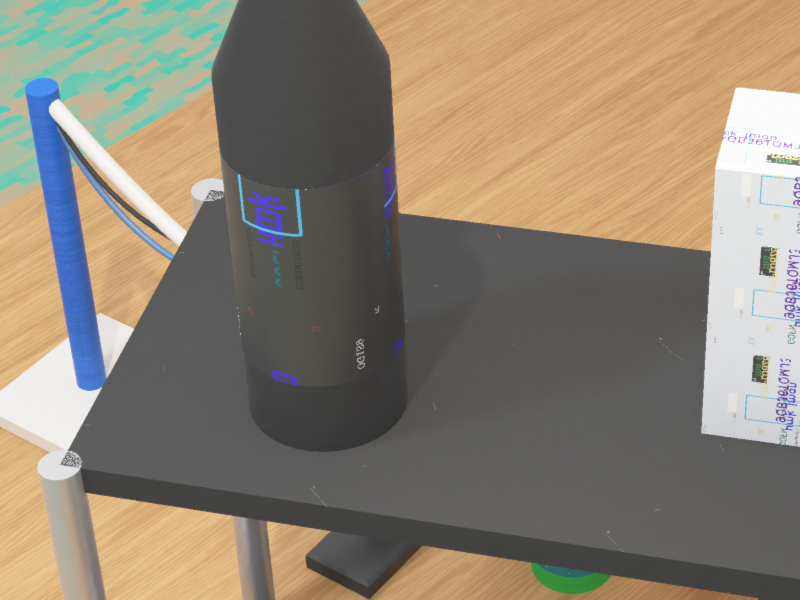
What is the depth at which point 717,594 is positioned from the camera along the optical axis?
4.673 feet

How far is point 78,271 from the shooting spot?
1.515 meters

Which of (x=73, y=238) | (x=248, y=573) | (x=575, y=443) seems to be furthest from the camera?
(x=73, y=238)

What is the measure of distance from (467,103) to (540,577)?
54.5cm

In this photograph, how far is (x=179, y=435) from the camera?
106.2cm

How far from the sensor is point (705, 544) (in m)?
0.991

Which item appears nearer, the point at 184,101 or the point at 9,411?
the point at 9,411

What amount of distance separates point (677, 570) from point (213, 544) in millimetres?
548

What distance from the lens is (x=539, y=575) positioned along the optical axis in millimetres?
1436

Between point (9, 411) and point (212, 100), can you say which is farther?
point (212, 100)

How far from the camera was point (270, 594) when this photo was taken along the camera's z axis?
4.590ft

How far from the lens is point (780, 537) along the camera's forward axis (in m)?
0.993

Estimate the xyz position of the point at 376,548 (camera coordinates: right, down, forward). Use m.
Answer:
(-0.015, 0.158, 1.448)

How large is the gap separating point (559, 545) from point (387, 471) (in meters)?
0.090

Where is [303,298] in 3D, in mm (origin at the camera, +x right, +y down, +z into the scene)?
(-42, -1, 991)

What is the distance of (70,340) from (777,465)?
0.662 m

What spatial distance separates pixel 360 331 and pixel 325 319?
19 millimetres

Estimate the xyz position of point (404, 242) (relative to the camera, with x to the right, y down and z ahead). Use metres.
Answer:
(0.002, -0.030, 1.169)

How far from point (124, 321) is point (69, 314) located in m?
0.125

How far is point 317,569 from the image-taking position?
1.449m

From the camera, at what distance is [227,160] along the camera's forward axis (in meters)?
0.968

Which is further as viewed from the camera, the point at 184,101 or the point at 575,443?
the point at 184,101

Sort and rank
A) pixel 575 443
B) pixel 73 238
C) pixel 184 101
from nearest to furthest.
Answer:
pixel 575 443 < pixel 73 238 < pixel 184 101
